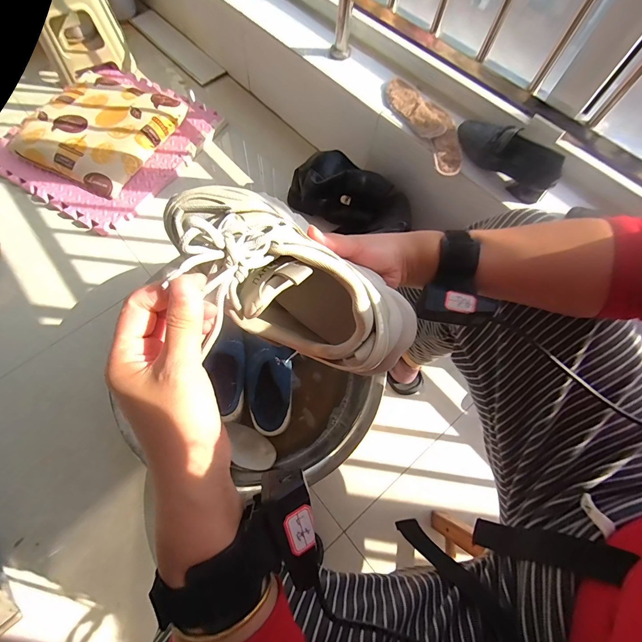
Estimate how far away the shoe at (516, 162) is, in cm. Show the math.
Edges: (457, 128), (554, 186)
Actual size across the line of sight ~ 25.0 cm
Apparent size = sqrt((554 - 457)**2 + (186 - 128)**2) = 113 px
Focal length ~ 330 px
Depth = focal length * actual size / apparent size = 330 * 25.0 / 113 = 73.0 cm
